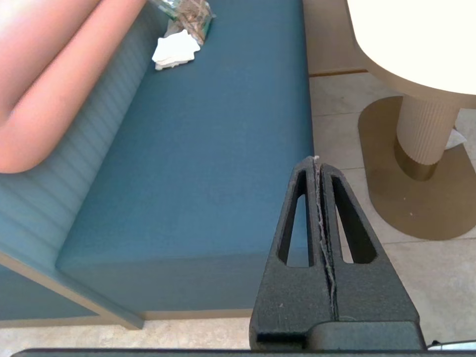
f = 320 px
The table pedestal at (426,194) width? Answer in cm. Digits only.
41.3
